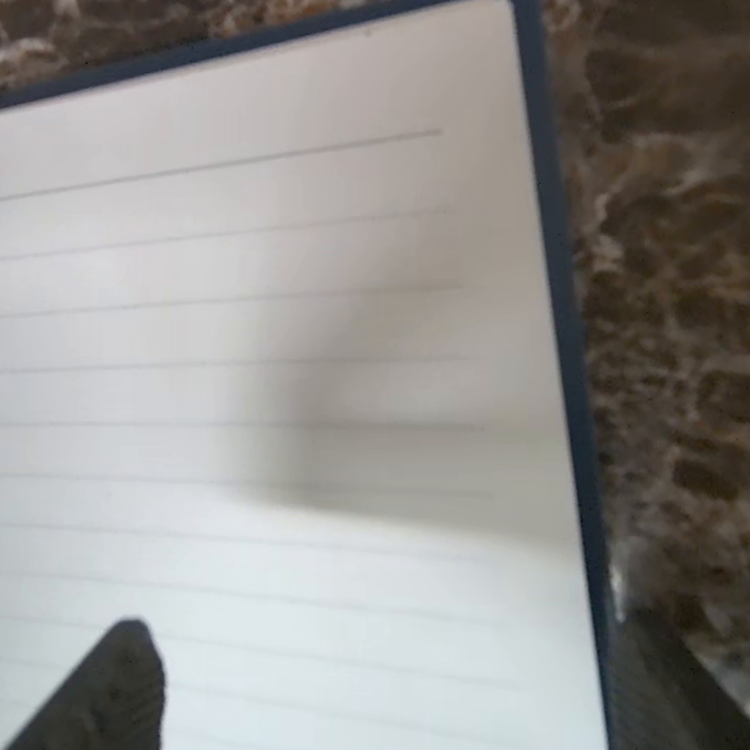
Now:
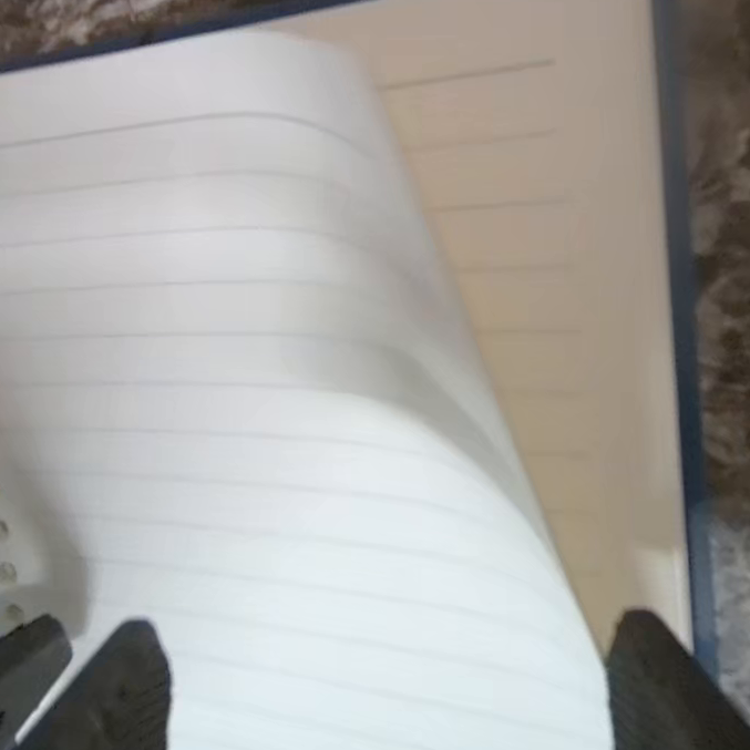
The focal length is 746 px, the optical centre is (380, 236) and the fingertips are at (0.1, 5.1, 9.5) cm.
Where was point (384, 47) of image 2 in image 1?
[238, 110]
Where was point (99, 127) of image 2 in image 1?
out of view
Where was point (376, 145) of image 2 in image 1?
[239, 220]
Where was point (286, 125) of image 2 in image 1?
[142, 198]
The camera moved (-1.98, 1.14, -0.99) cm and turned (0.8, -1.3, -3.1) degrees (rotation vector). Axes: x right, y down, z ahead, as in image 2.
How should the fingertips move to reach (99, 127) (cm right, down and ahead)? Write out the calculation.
Same point in image 1: out of view, so can't triangulate
Estimated depth ≈ 13.7 cm
Right of the camera = (x - centre x) · depth / focal length = (99 - 380) · 13.7 / 746 = -5.2 cm
Down from the camera = (y - centre y) · depth / focal length = (127 - 236) · 13.7 / 746 = -2.0 cm
From the fingertips = (right, down, depth) - fingertips = (-5.2, -2.0, 13.7) - (0.1, 5.1, 9.5) = (-5.3, -7.1, 4.2) cm
Would closing now pinch that exact spot? no
